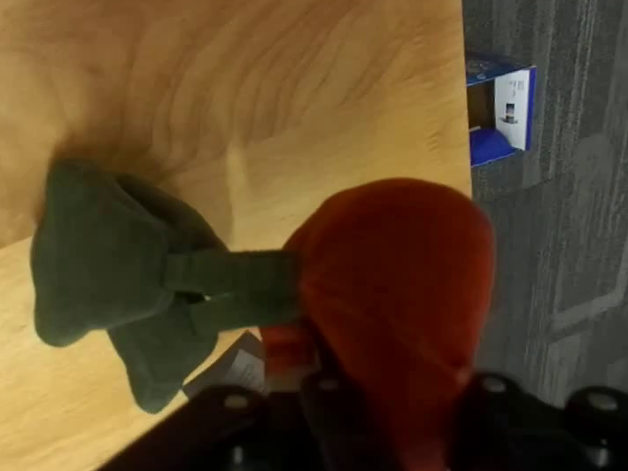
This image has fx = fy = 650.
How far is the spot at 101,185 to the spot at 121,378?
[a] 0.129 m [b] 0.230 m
a
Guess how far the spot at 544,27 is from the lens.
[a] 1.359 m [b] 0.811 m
a
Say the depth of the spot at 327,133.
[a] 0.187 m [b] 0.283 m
b
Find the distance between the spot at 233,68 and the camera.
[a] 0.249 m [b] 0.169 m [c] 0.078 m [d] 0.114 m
a
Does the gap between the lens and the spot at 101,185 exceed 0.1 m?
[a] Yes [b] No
a
